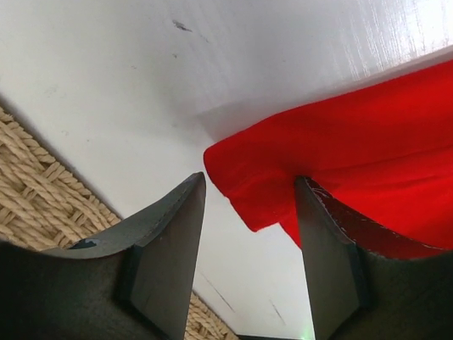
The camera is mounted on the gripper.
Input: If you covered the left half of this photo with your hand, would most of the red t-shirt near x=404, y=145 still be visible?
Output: Yes.
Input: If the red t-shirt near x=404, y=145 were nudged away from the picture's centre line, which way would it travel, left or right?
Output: Right.
